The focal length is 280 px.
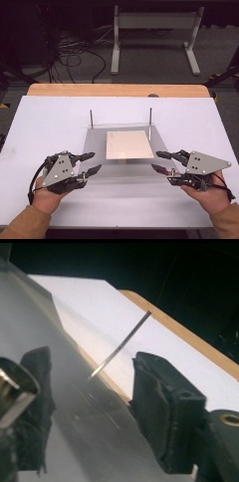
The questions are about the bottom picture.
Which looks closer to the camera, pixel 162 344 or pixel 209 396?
pixel 209 396

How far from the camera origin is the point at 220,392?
0.410 metres

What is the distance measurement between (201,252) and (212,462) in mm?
1405

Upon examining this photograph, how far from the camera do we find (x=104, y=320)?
1.585ft

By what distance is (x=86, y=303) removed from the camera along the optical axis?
527 millimetres

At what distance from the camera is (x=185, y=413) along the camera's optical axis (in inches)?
3.03

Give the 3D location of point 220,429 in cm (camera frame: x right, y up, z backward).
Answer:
(2.4, -1.6, -7.2)

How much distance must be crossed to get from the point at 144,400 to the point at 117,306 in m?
0.483

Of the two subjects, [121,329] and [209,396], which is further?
[121,329]

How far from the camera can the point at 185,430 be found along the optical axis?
0.258ft

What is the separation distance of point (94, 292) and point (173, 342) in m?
0.201

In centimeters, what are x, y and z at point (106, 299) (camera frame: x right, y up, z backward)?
(-2.8, 13.2, -57.8)

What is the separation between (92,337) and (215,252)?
1.056m

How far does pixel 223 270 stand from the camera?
1545mm

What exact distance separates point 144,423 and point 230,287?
1629mm

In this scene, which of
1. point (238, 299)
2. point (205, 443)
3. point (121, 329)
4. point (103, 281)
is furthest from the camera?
point (238, 299)

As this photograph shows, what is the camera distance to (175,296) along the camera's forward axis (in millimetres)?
1665

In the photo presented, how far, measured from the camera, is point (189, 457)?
3.20 inches

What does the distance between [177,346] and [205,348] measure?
0.102 metres

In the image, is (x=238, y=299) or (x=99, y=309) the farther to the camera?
(x=238, y=299)

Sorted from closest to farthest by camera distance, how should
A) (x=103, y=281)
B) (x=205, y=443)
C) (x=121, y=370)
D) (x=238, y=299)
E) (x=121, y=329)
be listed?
(x=205, y=443)
(x=121, y=370)
(x=121, y=329)
(x=103, y=281)
(x=238, y=299)

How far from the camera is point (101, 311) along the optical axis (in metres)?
0.511

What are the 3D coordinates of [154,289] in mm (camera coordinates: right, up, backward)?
(182, 393, -1530)
